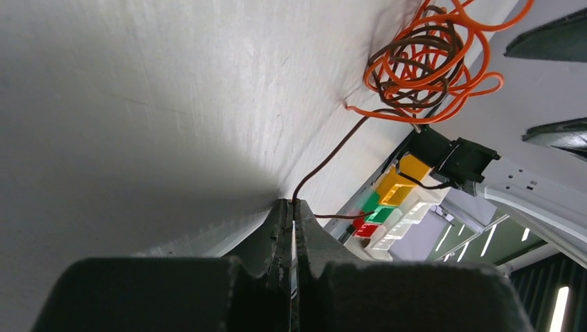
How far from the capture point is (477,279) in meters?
0.032

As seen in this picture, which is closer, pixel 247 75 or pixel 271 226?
pixel 247 75

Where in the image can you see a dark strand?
(325, 162)

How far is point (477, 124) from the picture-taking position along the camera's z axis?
804mm

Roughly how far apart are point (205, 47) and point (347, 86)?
3.45 inches

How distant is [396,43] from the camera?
0.417 ft

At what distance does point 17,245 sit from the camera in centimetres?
4.6

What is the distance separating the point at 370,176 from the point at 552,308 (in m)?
3.889

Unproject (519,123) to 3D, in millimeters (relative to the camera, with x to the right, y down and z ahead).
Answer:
(549, -113, 735)

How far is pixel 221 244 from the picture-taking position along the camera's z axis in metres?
0.120

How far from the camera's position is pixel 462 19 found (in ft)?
0.435

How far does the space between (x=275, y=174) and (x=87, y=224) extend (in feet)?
0.242

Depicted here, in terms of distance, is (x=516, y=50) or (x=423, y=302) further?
(x=516, y=50)

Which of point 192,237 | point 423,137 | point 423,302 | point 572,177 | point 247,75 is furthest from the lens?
point 572,177

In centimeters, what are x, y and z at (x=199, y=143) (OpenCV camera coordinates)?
(-2.2, -0.6, 6.7)

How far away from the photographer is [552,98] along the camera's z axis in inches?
26.01

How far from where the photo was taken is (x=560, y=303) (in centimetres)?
301.5

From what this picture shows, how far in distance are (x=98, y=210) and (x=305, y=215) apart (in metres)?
0.072
